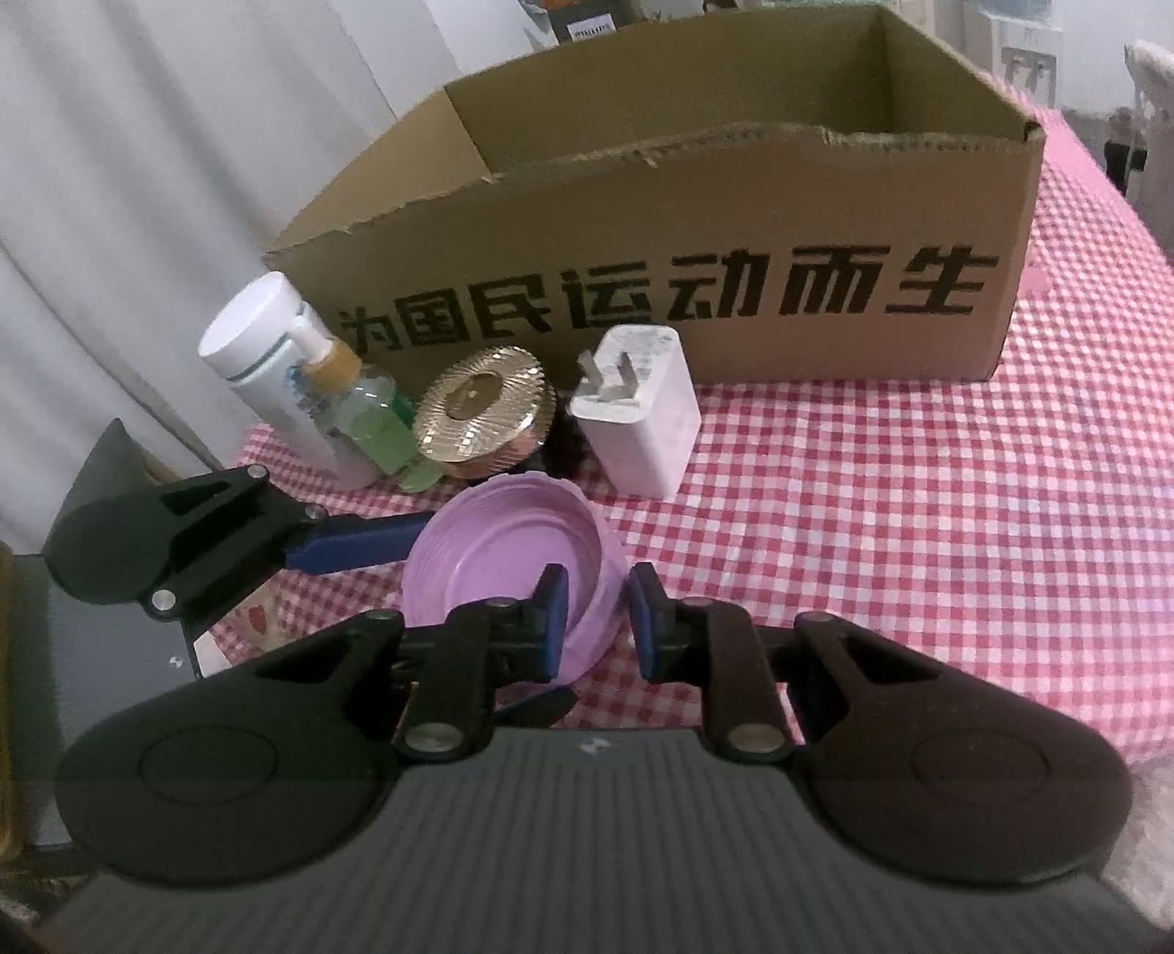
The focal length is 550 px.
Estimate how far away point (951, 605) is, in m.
0.146
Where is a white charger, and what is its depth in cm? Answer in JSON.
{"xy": [633, 405], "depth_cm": 17.6}
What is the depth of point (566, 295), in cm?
20.1
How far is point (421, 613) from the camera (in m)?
0.161
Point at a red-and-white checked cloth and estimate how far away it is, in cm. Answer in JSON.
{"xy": [996, 525], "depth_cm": 15.3}
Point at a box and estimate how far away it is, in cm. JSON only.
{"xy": [808, 190], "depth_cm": 13.9}
